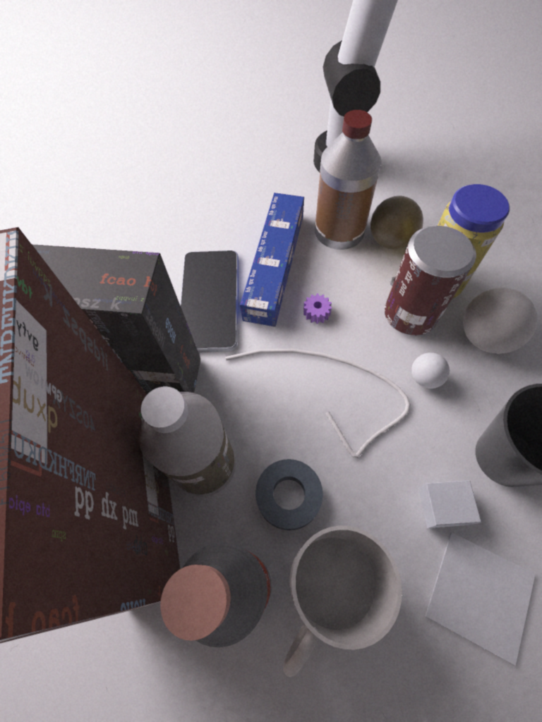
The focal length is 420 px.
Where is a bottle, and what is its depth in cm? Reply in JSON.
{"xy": [211, 595], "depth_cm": 19.3}
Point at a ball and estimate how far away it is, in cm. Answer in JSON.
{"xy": [500, 320], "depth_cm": 44.5}
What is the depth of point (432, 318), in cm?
47.8
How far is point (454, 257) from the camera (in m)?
0.414
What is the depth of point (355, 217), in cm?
52.7
